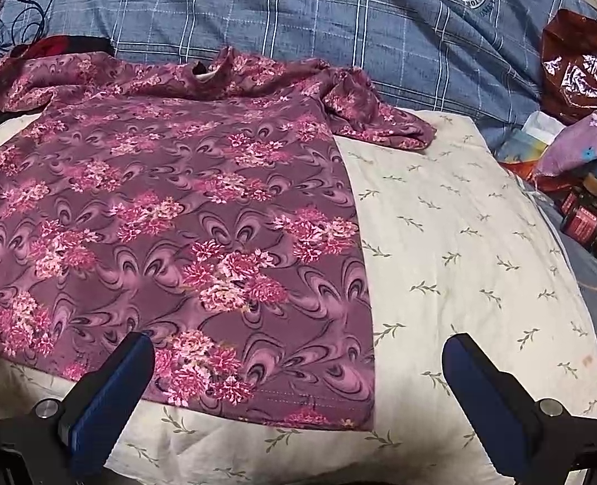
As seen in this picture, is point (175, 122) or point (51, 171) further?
point (175, 122)

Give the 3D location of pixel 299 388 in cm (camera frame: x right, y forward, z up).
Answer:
(0.0, 19.7, -8.9)

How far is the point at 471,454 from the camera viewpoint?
0.589 feet

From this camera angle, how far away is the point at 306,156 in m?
0.36

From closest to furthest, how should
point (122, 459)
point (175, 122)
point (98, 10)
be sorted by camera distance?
point (122, 459), point (175, 122), point (98, 10)

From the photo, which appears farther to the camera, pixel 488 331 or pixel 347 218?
pixel 347 218

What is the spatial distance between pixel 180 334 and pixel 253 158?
0.683 ft

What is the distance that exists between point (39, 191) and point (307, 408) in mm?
304

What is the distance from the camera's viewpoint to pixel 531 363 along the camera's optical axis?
21.7 centimetres

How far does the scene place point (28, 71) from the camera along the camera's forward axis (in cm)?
41.0

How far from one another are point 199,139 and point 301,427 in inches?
12.37

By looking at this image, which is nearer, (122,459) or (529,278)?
(122,459)

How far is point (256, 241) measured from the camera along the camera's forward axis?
0.26 m

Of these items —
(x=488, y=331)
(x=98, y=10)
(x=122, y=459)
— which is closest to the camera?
(x=122, y=459)

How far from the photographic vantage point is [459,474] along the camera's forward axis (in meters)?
0.18

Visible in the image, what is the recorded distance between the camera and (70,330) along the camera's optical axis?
0.622 feet

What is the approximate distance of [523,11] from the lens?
43.6 centimetres

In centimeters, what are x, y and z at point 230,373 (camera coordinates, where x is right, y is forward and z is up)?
(-4.1, 19.8, -8.0)

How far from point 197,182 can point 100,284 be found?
13.2 centimetres

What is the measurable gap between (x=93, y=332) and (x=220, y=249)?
11.2cm

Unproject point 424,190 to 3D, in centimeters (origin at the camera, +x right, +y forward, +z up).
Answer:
(13.9, 35.9, 5.7)

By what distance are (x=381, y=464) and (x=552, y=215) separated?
417 millimetres

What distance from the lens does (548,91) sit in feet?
1.56
